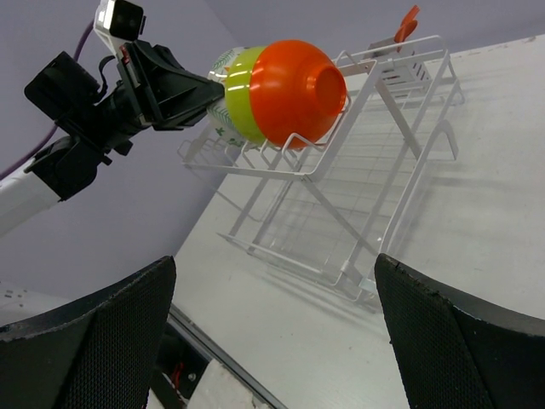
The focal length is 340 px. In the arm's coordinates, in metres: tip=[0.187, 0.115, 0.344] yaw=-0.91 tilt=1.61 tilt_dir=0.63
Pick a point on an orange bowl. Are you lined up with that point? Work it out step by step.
Orange bowl: at (298, 87)
Going straight down, the gripper lands at: (480, 397)
Offset right in the picture ~ -0.003 m
Offset up in the picture ~ 0.205 m
Picture right, in the arm's axes = (cos(yaw), sin(yaw)) = (cos(-0.91), sin(-0.91)) = (0.614, -0.790)
Picture up, in the arm's axes = (-sin(yaw), cos(yaw)) = (0.790, 0.614)
Move = offset right * picture right + offset up * picture up = -0.003 * (0.614, -0.790) + 0.205 * (0.790, 0.614) = (0.160, 0.128) m
New position = tip + move = (0.187, 0.115) + (0.160, 0.128) = (0.347, 0.243) m
Length of the move = sqrt(0.160**2 + 0.128**2) = 0.205 m
Lined up (within 0.02 m)? 0.205 >= 0.02, so no
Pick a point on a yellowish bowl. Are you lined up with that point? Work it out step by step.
Yellowish bowl: at (237, 83)
Going straight down, the gripper lands at: (480, 397)
Offset right in the picture ~ -0.058 m
Offset up in the picture ~ 0.237 m
Picture right, in the arm's axes = (cos(yaw), sin(yaw)) = (cos(-0.91), sin(-0.91)) = (0.614, -0.790)
Picture up, in the arm's axes = (-sin(yaw), cos(yaw)) = (0.790, 0.614)
Move = offset right * picture right + offset up * picture up = -0.058 * (0.614, -0.790) + 0.237 * (0.790, 0.614) = (0.152, 0.191) m
New position = tip + move = (0.187, 0.115) + (0.152, 0.191) = (0.339, 0.306) m
Length of the move = sqrt(0.152**2 + 0.191**2) = 0.244 m
Lined up (within 0.02 m)? 0.244 >= 0.02, so no
